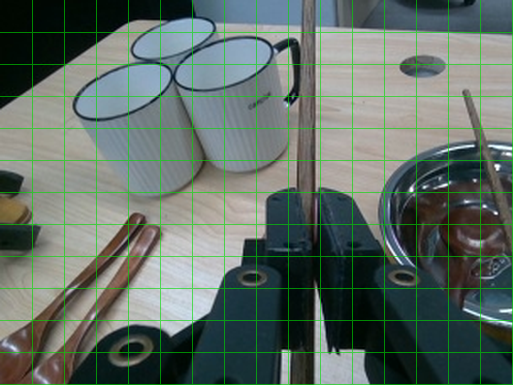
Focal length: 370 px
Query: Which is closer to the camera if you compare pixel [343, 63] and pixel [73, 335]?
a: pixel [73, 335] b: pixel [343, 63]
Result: a
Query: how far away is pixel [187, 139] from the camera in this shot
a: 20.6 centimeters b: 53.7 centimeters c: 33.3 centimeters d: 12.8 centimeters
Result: c
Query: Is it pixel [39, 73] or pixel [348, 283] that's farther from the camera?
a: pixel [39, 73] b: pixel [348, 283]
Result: a
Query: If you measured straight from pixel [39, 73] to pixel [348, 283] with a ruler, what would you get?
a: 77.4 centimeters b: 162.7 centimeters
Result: b
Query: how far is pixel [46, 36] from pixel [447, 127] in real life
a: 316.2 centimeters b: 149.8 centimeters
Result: b
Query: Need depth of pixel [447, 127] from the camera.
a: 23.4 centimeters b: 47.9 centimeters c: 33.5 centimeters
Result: c
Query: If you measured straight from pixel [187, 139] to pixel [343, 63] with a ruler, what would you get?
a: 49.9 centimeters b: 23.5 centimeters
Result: b
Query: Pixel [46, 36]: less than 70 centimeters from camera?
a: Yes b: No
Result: b
